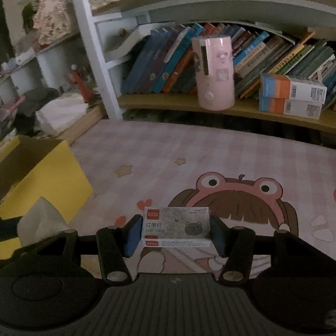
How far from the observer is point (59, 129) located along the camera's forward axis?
0.405 meters

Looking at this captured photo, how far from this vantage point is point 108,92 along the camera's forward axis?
1.670 feet

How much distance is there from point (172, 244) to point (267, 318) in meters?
0.101

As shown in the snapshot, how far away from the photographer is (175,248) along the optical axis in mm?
242

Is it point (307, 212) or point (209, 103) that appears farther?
point (209, 103)

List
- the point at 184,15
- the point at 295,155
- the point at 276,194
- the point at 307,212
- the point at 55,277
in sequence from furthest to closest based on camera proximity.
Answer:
the point at 184,15, the point at 295,155, the point at 276,194, the point at 307,212, the point at 55,277

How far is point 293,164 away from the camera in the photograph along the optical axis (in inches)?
12.15

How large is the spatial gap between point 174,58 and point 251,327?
1.733 feet

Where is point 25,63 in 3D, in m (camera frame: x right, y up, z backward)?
(-0.703, 0.516, -0.666)

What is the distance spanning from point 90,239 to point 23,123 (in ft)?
2.780

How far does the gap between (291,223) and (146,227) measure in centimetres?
21.3

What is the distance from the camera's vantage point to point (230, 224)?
0.252 metres

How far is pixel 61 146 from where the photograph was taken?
0.886ft

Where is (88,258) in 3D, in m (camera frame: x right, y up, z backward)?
(-0.116, -0.130, -0.247)

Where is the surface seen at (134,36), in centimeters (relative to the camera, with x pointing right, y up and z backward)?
(-8.5, 32.9, -40.7)

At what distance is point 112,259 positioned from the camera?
0.067 m

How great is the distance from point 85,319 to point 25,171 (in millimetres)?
510

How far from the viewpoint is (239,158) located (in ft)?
1.134

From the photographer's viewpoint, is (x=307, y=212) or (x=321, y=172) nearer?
(x=307, y=212)

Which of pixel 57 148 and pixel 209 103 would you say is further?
pixel 209 103

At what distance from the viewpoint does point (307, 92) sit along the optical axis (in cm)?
30.6

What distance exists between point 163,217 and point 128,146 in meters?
0.322

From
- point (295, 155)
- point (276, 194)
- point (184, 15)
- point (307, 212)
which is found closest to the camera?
point (307, 212)
